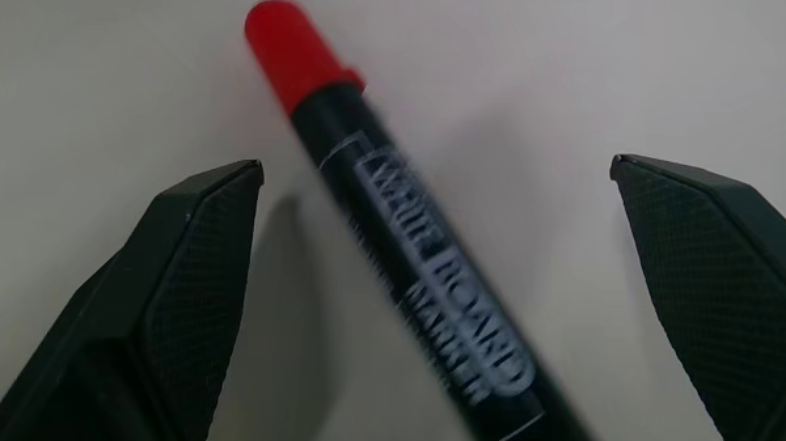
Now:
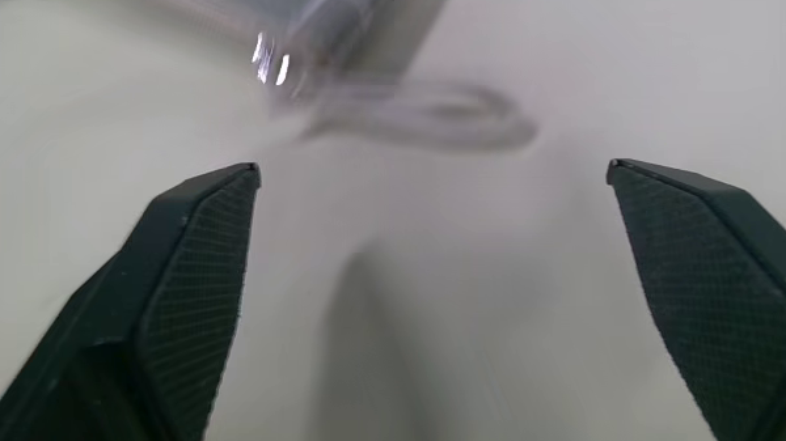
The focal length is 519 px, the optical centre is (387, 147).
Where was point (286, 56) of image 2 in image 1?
moved
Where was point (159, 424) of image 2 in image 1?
on the gripper
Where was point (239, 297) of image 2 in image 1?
on the gripper
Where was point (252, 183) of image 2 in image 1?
on the gripper
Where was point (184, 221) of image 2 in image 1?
on the gripper
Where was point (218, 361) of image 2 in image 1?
on the gripper
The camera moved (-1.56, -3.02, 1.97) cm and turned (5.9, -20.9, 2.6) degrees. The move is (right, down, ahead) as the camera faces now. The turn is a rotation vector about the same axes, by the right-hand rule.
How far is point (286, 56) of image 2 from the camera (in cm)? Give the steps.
In image 1: it moved, so can't triangulate
Depth by eye ≈ 14.3 cm
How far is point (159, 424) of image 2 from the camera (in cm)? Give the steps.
In image 1: it moves with the camera, so can't triangulate
Depth by eye ≈ 6.0 cm
